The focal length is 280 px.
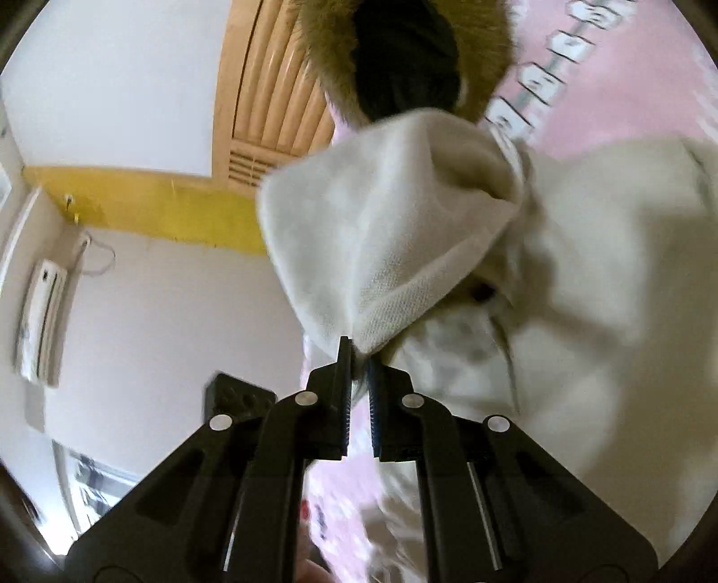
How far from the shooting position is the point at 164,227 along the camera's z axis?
4.950 feet

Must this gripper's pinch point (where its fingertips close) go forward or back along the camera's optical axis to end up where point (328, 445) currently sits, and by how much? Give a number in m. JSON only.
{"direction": "back", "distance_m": 0.061}

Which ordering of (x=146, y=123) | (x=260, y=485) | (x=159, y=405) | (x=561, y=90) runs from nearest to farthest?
(x=260, y=485), (x=561, y=90), (x=146, y=123), (x=159, y=405)

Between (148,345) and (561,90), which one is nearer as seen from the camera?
(561,90)

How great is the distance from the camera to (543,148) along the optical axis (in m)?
0.191

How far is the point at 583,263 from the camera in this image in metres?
0.154

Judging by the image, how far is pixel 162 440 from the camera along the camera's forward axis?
1085 millimetres

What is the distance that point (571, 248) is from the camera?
165 mm

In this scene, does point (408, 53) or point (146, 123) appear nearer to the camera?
point (408, 53)

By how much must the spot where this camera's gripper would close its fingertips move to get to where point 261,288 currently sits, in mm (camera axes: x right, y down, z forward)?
(-652, 0, 1701)

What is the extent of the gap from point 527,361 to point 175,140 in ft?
4.806

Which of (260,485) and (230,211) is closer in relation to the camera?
(260,485)

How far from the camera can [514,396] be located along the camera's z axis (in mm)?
181

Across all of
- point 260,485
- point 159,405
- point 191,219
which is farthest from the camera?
point 191,219

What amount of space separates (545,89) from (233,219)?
168.0 centimetres

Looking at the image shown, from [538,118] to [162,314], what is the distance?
1866mm

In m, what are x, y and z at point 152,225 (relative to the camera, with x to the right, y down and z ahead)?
(-1.348, -0.380, 1.467)

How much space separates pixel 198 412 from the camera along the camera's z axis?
4.219 feet

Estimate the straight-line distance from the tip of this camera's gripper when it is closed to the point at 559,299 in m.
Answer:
0.155

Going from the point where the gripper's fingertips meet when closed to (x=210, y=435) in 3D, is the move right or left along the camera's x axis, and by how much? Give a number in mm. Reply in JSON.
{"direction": "left", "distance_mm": 42}

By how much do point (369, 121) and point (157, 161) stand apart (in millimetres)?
1308

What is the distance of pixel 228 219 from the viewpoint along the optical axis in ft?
5.087

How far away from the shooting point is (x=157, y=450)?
3.418ft

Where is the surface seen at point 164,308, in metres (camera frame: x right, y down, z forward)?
(-1.191, 0.158, 1.437)

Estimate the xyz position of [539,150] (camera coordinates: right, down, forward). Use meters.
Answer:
(0.164, -0.120, 0.195)

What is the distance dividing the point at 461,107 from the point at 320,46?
22.9cm

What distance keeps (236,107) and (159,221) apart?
3.381 ft
